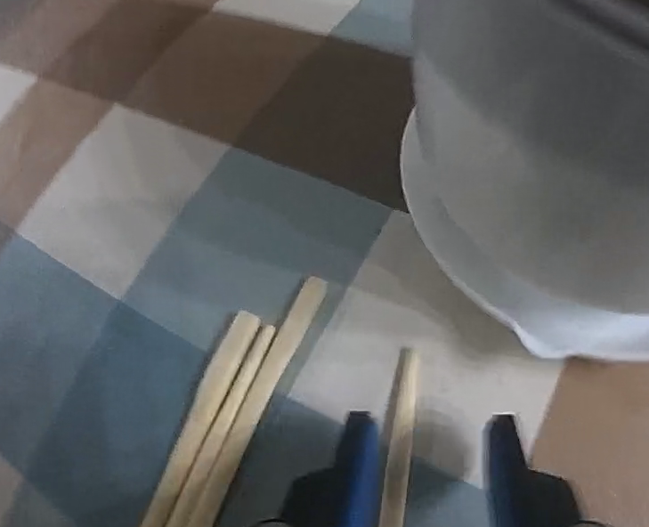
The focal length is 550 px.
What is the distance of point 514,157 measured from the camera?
0.275ft

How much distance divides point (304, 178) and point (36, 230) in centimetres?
10.2

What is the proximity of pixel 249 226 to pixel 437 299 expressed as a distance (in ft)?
0.202

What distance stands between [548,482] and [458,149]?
0.207 ft

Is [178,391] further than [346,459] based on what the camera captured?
Yes

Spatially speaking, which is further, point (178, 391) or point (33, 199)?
point (33, 199)

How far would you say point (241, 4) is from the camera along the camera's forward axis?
0.226 m

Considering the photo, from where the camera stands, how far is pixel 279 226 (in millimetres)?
167

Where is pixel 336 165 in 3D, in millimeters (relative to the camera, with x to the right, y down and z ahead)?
(4, -31, 175)

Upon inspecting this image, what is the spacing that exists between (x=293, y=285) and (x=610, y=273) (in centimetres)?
8.9

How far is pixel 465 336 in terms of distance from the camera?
0.467 ft

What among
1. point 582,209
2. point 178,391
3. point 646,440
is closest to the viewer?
point 582,209

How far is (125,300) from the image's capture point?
0.163 metres

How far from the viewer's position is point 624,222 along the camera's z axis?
7.9 centimetres

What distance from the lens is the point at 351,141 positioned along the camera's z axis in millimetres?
179

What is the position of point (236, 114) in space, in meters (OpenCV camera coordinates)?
(-0.033, -0.053, 0.192)

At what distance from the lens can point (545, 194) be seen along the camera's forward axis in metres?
0.085

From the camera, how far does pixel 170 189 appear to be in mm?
180

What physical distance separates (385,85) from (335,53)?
2.7cm

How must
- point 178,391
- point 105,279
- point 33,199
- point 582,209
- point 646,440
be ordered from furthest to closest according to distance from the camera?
point 33,199 > point 105,279 > point 178,391 > point 646,440 > point 582,209

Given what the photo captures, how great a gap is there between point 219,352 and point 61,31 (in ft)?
0.674

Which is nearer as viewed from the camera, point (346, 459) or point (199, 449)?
point (346, 459)

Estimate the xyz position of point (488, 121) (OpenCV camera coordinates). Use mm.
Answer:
(26, -23, 83)
